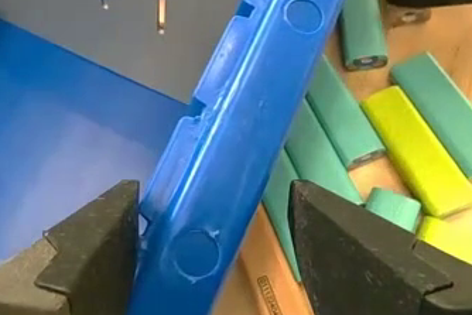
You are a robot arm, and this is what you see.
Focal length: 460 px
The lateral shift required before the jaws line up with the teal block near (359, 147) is 3.7in right.
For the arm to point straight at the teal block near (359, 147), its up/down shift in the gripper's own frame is 1.8in down.
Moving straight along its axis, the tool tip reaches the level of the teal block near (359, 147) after 5.5in.
